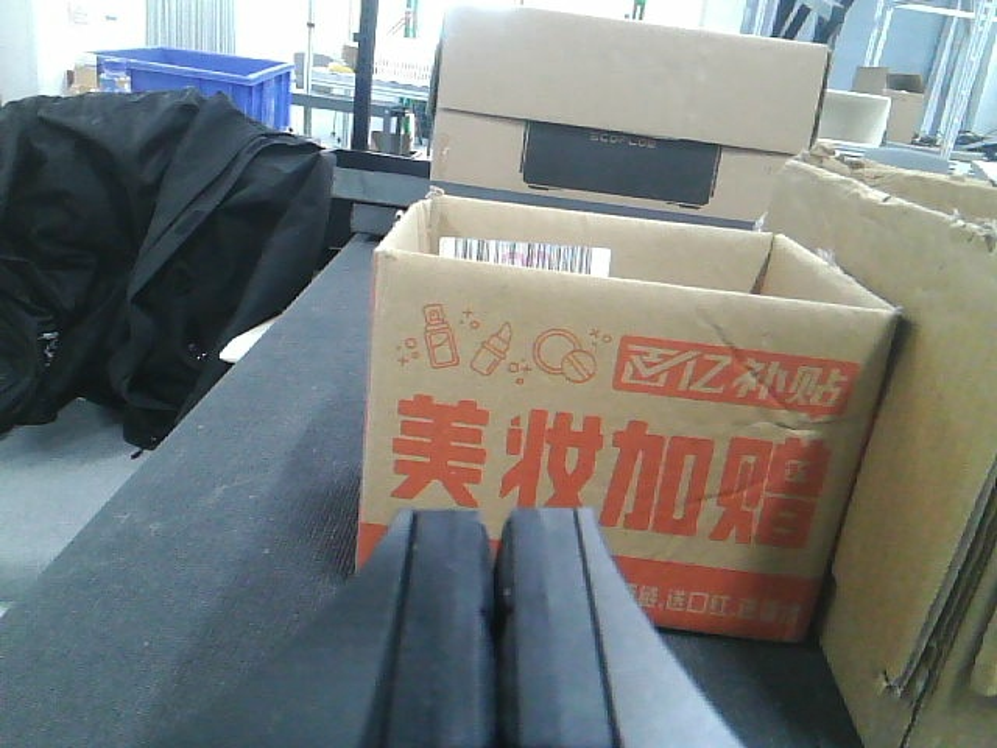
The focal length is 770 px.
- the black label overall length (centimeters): 23.0
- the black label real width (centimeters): 7.2
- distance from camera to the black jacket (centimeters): 106.1
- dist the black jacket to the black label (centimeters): 65.1
